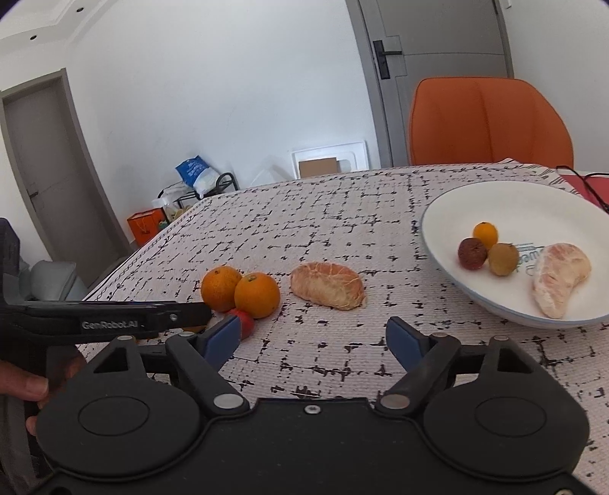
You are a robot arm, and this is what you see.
> I'm about to grab the small orange fruit near (257,293). How wide is it?
3.8 cm, roughly.
> Estimate how far the small dark red round fruit near (472,251) lies from the small orange fruit near (257,293) in the physical scene.
approx 17.4 cm
